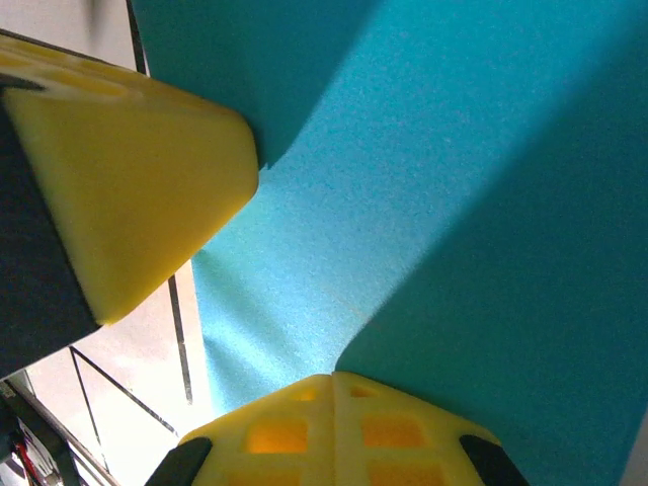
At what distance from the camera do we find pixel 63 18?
107 mm

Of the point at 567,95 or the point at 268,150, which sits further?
the point at 268,150

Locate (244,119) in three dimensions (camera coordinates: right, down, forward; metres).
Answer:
(-0.016, -0.026, 0.080)

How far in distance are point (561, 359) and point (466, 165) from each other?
0.108 feet

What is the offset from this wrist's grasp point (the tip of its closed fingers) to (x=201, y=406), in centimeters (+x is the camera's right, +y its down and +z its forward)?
(-4.5, 2.1, 4.6)

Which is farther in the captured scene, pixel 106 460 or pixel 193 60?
pixel 106 460

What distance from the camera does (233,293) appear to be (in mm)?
103

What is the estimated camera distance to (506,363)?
6.6 cm

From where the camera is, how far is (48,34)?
4.49 inches

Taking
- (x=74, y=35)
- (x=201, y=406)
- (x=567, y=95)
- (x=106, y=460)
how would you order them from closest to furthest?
(x=567, y=95) < (x=74, y=35) < (x=201, y=406) < (x=106, y=460)

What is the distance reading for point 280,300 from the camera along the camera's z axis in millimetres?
93

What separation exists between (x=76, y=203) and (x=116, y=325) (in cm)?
12.4

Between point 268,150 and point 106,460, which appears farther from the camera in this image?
point 106,460

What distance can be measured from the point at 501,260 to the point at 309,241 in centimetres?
3.7

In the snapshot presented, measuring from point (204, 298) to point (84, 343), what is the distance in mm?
118

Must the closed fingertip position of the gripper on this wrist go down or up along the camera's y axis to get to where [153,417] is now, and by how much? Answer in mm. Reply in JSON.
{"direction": "down", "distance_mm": 39}

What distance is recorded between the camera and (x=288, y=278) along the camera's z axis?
89mm

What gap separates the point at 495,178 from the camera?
2.24 inches

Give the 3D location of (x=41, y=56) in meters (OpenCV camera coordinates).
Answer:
(-0.048, -0.033, 0.068)

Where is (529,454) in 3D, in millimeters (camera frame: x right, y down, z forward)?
(36, 36, 69)

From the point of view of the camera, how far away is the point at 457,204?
6.1cm

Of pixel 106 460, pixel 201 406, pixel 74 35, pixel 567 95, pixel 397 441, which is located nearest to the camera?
pixel 567 95

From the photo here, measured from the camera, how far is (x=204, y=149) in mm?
67

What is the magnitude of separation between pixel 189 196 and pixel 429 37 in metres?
0.04

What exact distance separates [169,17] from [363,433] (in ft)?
0.30

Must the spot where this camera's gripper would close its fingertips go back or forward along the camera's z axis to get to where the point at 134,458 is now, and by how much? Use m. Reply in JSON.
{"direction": "forward", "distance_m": 0.115}

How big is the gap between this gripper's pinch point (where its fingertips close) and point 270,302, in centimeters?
2.6
